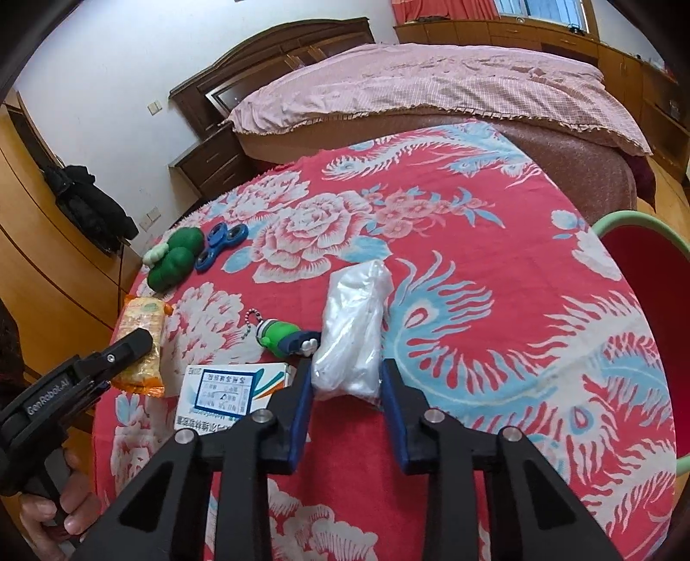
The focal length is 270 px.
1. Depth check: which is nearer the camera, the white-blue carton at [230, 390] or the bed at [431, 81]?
The white-blue carton
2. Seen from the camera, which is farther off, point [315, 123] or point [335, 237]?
Point [315, 123]
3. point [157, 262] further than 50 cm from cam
No
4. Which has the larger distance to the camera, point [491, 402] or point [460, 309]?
Point [460, 309]
